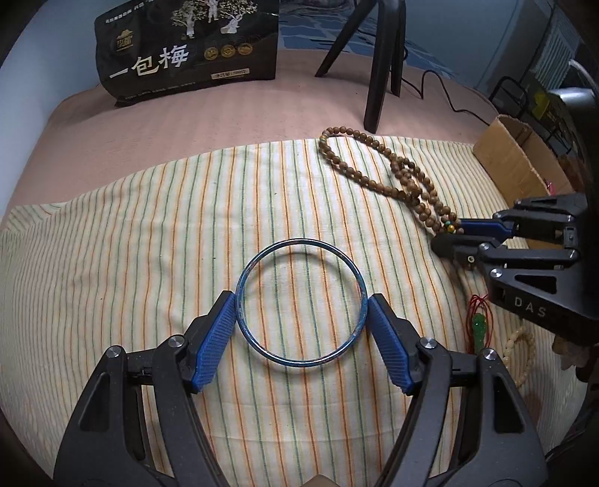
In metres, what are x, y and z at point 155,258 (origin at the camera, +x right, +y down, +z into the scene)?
(-0.092, 0.014, 0.126)

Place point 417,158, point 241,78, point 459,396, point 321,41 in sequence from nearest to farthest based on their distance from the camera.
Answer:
point 459,396 < point 417,158 < point 241,78 < point 321,41

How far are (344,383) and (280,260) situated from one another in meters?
0.080

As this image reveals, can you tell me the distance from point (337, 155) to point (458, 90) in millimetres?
427

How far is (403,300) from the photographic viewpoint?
0.423 ft

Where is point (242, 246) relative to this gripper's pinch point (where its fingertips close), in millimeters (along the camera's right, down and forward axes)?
(-35, -29, 6)

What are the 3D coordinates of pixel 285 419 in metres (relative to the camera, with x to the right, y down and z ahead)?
(-0.008, 0.097, 0.094)

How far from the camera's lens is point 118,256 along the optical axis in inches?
4.81

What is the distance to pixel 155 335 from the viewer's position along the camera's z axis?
4.15 inches

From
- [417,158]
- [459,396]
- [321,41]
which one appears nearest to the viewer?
[459,396]

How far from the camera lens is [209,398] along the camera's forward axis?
0.310 ft

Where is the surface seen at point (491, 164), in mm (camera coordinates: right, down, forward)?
(222, -84, 190)

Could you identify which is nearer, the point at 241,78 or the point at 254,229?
the point at 254,229

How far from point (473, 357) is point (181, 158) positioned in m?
0.227

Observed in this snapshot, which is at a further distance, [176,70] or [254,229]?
[176,70]

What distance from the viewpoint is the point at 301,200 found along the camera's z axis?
15.4 centimetres

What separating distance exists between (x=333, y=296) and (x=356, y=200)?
0.231 feet

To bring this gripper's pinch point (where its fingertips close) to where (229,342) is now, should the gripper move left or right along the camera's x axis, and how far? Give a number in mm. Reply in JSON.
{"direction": "left", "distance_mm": 38}

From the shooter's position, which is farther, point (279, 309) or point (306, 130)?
point (306, 130)

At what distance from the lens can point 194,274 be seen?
0.125 metres

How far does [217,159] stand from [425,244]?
6.62 inches

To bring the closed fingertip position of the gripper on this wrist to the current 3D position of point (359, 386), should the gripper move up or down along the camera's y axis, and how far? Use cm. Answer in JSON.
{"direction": "down", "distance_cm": 4.7}

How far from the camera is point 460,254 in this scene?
4.80 inches

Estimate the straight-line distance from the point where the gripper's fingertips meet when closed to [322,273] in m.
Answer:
0.019

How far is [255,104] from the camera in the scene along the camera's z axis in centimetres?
20.9

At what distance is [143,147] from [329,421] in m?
0.260

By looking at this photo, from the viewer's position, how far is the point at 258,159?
16.8 cm
